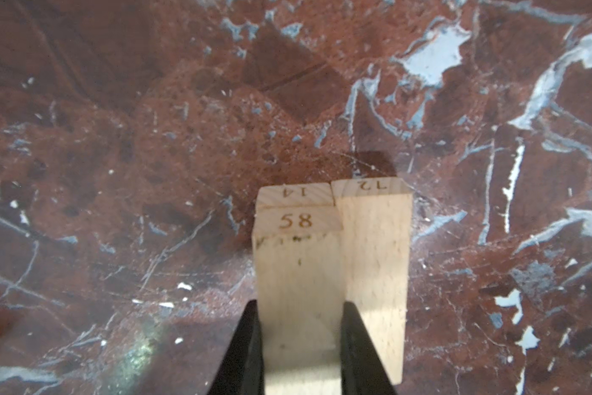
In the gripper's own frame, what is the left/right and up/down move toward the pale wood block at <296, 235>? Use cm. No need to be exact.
left: 0 cm and up: 4 cm
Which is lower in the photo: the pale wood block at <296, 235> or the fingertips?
the fingertips
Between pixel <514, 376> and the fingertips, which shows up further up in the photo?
the fingertips
